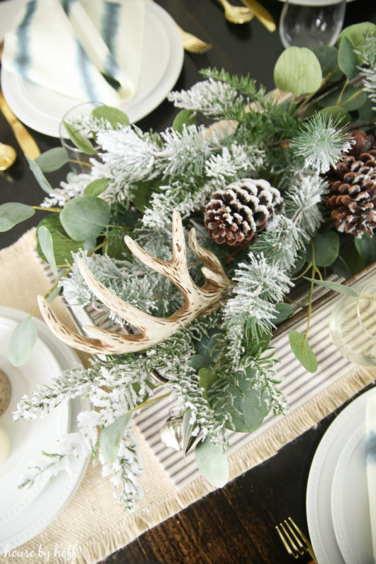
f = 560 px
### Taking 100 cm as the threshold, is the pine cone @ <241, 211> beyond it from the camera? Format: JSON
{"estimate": false}

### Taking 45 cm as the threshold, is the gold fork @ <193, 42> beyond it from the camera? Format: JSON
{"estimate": true}

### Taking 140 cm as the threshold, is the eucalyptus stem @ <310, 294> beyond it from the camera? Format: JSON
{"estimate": false}

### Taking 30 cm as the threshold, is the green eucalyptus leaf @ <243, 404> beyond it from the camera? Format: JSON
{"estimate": true}

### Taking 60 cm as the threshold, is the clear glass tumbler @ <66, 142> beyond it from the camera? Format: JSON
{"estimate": true}

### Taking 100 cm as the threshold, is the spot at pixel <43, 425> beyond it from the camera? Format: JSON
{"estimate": false}

